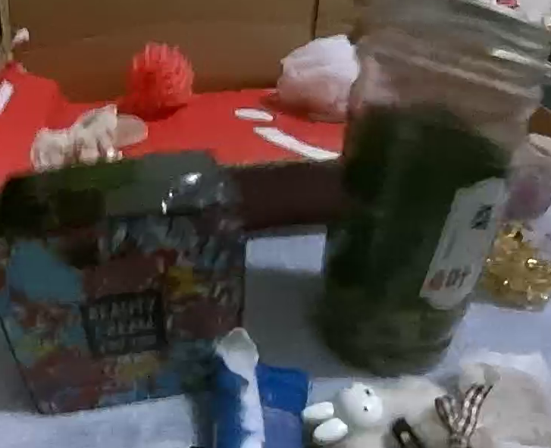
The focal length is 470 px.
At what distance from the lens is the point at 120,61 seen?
36.5cm

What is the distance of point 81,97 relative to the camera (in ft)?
1.20

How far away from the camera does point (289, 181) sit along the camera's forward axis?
7.56 inches

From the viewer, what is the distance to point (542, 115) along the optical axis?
267mm

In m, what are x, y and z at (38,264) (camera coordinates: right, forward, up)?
(-0.053, 0.095, -0.007)

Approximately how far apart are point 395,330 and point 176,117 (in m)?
0.25

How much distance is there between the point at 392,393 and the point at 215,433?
0.05m

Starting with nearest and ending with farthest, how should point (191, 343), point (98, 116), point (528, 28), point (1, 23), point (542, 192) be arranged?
point (528, 28) → point (191, 343) → point (542, 192) → point (98, 116) → point (1, 23)

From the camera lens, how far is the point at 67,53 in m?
0.34

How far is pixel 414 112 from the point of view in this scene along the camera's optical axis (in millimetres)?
112

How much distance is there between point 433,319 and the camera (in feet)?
0.44

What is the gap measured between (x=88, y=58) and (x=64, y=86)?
3.1 cm

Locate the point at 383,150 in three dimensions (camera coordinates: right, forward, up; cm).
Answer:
(2.9, 12.1, 2.0)

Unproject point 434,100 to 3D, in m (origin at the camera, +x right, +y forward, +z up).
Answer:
(0.039, 0.108, 0.032)

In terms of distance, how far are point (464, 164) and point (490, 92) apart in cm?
2.0

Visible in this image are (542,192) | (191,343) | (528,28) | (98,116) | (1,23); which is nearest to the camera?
(528,28)

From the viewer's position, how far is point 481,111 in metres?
0.11

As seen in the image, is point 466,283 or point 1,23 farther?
point 1,23

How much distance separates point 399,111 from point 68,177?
87mm

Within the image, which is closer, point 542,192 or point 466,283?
point 466,283

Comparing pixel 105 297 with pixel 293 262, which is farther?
pixel 293 262

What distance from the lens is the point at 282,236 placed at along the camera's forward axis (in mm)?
208
